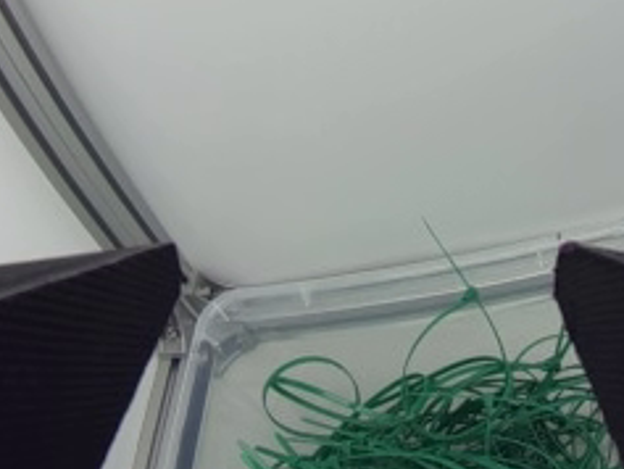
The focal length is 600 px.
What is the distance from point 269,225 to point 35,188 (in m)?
0.201

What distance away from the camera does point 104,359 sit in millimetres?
86

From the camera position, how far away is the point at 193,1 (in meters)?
0.365

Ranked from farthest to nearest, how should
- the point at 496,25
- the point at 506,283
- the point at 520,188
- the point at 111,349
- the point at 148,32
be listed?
the point at 520,188
the point at 148,32
the point at 496,25
the point at 506,283
the point at 111,349

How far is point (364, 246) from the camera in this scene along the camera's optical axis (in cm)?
52.9

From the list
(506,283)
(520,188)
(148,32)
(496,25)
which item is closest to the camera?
(506,283)

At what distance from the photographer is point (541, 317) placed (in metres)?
0.471

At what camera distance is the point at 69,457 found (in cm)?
7.9

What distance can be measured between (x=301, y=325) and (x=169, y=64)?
202 millimetres

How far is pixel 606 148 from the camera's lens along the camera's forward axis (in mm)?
426

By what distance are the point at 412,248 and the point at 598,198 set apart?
0.169m

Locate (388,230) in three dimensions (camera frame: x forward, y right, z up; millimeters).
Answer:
(512, 65, 3)

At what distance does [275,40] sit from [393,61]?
0.081m

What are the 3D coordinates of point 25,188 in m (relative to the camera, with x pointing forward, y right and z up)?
(0.414, -0.216, 0.025)

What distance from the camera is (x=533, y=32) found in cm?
35.8

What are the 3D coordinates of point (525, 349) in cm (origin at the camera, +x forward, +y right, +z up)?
(46.1, 16.9, -9.9)

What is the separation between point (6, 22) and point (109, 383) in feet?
1.191

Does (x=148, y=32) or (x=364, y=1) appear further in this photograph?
(x=148, y=32)

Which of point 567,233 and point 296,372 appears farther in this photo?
point 567,233

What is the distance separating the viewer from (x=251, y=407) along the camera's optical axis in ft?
1.276

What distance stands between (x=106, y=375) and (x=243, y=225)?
1.438ft

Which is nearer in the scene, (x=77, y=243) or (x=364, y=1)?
(x=364, y=1)

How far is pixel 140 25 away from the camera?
38.2 centimetres
